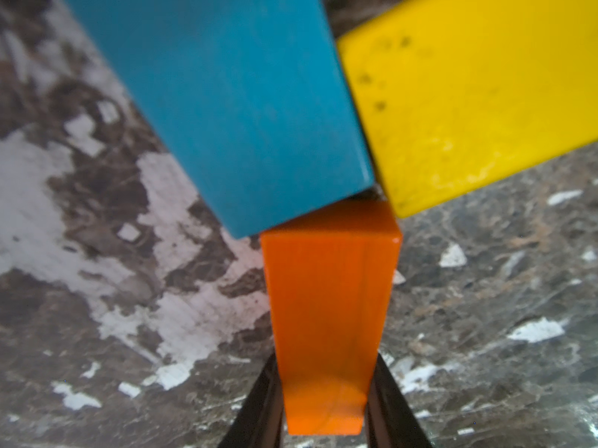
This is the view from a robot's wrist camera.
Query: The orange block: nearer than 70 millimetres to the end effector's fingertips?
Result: Yep
